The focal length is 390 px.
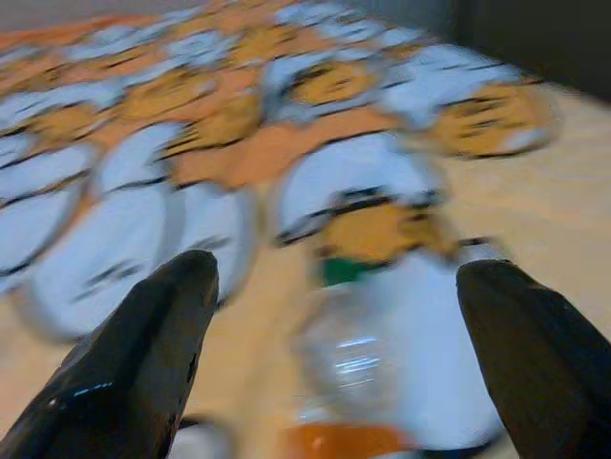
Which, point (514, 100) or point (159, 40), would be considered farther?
point (159, 40)

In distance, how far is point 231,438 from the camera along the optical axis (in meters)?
0.176

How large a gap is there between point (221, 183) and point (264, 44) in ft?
1.051

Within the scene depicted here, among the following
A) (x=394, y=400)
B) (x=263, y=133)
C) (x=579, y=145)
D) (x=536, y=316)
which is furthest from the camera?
(x=263, y=133)

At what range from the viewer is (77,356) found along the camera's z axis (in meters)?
0.061

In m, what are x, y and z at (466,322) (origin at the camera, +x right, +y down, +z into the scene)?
(0.041, 0.024, 0.101)

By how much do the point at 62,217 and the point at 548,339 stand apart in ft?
1.189

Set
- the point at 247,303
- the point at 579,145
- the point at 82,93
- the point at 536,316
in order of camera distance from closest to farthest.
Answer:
the point at 536,316 < the point at 247,303 < the point at 579,145 < the point at 82,93

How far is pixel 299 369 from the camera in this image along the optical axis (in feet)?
0.627

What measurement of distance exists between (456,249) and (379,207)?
5.9 cm

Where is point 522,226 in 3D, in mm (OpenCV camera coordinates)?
(132, -3, 238)

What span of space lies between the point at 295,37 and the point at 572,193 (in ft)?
1.392

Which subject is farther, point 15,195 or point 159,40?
point 159,40

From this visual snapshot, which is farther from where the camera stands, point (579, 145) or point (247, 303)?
point (579, 145)

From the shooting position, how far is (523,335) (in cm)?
7.3

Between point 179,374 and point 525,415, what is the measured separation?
2.63 inches

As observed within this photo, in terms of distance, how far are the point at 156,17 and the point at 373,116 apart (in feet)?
2.218

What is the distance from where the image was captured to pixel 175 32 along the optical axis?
0.716m

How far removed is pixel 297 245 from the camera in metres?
0.253

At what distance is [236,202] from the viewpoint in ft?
0.968

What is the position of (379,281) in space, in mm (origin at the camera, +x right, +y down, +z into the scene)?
(40, 29, 221)

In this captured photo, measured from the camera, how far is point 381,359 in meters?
0.184

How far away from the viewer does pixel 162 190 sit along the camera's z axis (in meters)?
0.322
